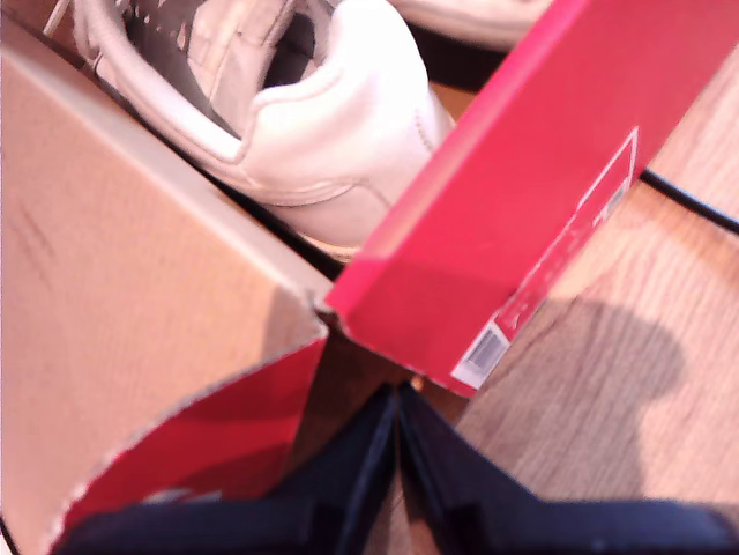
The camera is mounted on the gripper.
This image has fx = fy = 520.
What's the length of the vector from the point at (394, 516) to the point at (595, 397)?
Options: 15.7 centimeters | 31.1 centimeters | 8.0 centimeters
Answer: 8.0 centimeters
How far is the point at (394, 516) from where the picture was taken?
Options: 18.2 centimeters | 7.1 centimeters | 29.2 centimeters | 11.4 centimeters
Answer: 18.2 centimeters
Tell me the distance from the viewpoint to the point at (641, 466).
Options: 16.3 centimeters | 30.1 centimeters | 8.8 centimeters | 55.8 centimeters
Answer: 16.3 centimeters
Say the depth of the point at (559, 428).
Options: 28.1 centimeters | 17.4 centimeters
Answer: 17.4 centimeters
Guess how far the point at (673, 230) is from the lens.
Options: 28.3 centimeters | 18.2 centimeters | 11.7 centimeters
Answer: 18.2 centimeters
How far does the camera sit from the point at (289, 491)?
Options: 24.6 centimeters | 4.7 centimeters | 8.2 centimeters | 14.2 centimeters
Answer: 8.2 centimeters
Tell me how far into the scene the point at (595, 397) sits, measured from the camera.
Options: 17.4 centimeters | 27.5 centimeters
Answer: 17.4 centimeters
